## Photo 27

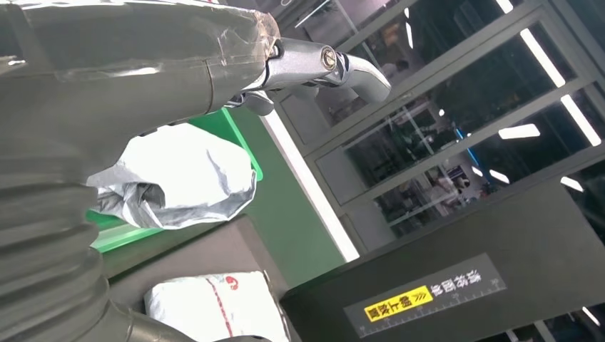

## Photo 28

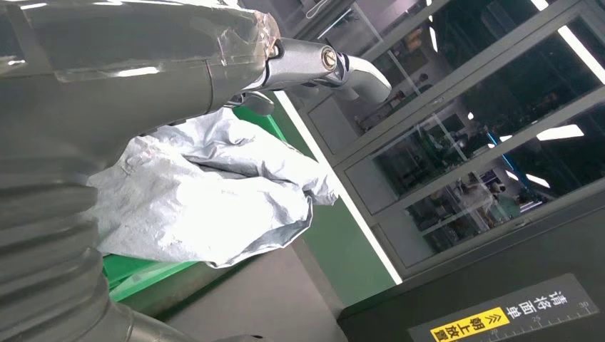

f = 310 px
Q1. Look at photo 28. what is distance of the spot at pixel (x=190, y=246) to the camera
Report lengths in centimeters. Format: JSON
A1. {"result_cm": 18}

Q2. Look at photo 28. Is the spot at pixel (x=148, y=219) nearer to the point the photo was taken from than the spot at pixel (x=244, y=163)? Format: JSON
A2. {"result": true}

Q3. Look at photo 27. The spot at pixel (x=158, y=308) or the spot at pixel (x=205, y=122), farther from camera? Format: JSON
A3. {"result": "spot at pixel (x=205, y=122)"}

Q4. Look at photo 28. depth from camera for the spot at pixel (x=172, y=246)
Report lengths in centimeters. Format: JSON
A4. {"result_cm": 18}

